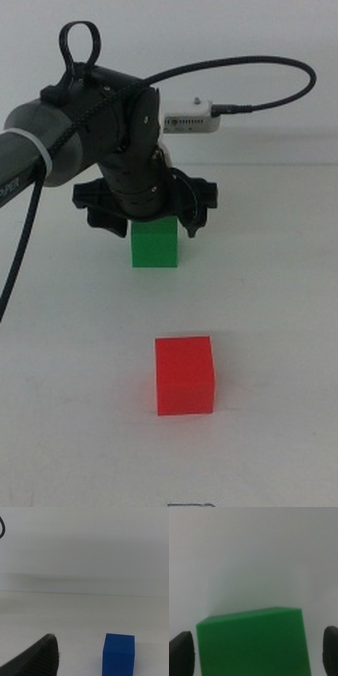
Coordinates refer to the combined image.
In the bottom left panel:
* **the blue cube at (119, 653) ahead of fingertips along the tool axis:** 6.7 inches
